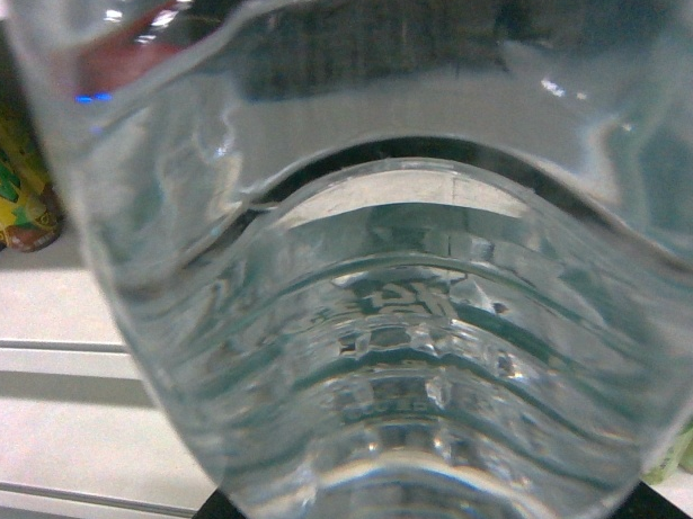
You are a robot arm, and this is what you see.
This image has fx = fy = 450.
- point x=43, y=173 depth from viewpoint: 60 centimeters
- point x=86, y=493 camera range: 58 centimeters
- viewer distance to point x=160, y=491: 56 centimeters
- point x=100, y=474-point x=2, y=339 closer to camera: Point x=2, y=339
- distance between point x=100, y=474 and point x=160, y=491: 10 centimeters
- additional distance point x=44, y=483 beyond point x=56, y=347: 16 centimeters
